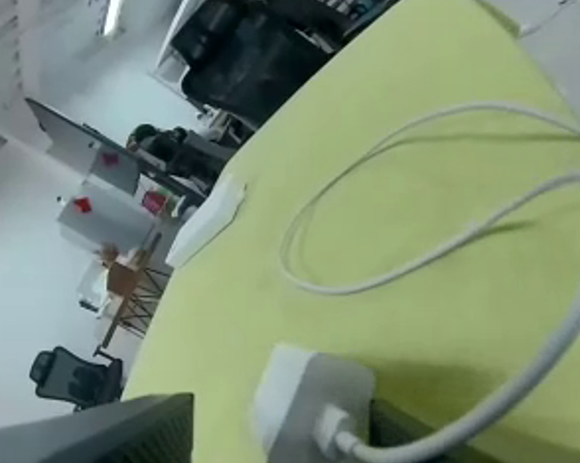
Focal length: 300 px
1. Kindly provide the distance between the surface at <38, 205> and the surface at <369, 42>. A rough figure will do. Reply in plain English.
Close to 140 in.
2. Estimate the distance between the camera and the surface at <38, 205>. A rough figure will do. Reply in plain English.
Approximately 102 in.
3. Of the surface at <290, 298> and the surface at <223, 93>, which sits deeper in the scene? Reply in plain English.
The surface at <223, 93>, I'd say.
